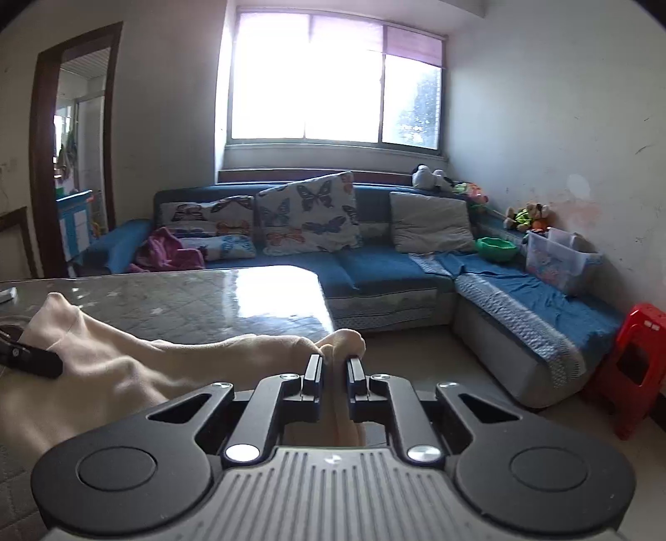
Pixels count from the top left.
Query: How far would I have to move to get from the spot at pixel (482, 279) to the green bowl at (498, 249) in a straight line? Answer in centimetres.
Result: ~35.0 cm
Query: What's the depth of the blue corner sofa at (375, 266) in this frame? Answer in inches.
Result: The blue corner sofa at (375, 266) sits about 62.0 in away.
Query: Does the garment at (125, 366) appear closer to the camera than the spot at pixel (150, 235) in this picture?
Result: yep
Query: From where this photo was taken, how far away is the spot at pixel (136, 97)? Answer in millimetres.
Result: Approximately 1433 mm.
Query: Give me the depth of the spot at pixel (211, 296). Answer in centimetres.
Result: Estimated at 49.1 cm.
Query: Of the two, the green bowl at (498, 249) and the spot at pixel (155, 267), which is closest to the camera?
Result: That would be the spot at pixel (155, 267).
